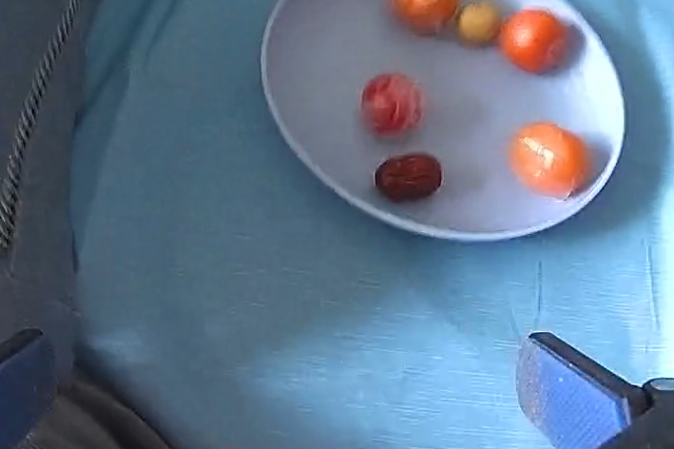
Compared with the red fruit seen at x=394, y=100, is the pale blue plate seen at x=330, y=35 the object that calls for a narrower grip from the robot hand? no
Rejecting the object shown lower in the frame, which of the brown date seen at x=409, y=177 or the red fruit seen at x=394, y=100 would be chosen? the red fruit
